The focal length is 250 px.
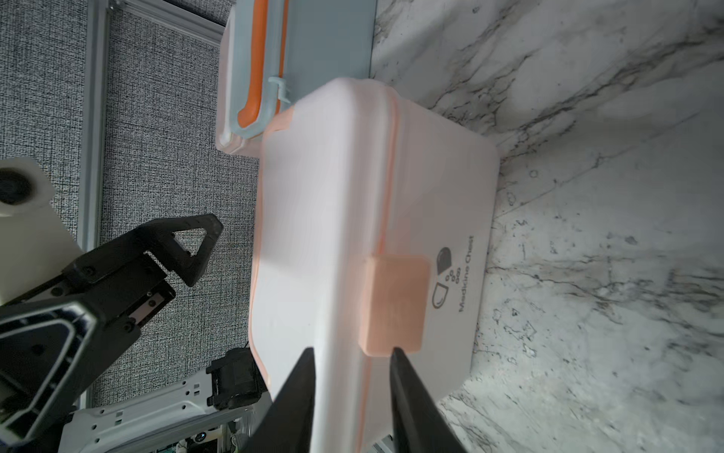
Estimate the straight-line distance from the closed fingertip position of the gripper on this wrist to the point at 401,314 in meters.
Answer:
0.047

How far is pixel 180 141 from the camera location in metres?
0.708

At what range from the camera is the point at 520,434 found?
19.2 centimetres

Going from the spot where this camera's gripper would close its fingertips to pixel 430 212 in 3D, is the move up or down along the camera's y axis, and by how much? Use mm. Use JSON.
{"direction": "up", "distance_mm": 55}

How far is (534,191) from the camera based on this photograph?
19.0cm

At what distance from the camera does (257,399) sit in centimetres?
48.1

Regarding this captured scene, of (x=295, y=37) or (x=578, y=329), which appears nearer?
(x=578, y=329)

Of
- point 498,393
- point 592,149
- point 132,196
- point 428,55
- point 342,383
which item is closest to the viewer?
point 342,383

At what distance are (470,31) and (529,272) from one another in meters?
0.210

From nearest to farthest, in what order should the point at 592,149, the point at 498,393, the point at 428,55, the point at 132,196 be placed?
the point at 592,149, the point at 498,393, the point at 428,55, the point at 132,196

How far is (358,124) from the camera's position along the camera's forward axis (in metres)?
0.125

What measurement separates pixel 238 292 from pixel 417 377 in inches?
32.75

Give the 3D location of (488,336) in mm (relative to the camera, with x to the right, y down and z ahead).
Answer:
(115, 92, 214)

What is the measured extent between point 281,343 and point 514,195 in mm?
205

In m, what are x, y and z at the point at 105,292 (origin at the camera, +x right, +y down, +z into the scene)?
(-0.183, 0.051, 0.187)

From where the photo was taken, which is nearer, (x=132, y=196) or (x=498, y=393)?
(x=498, y=393)

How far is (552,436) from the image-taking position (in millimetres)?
176

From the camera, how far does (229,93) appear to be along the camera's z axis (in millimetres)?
407

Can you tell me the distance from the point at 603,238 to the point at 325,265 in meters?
0.174

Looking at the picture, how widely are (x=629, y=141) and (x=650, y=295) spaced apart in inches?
3.30

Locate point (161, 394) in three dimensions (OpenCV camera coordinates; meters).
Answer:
(-0.324, 0.277, 0.429)

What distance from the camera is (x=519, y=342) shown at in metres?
0.195

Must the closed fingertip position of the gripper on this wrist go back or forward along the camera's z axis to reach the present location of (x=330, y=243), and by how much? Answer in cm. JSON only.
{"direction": "forward", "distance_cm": 3.4}

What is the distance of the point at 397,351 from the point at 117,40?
0.926m

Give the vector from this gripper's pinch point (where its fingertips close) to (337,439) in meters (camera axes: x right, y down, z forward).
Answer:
(-0.008, 0.054, 0.035)

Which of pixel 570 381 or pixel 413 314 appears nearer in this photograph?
pixel 413 314

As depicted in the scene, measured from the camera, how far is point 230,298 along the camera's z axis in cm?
78.5
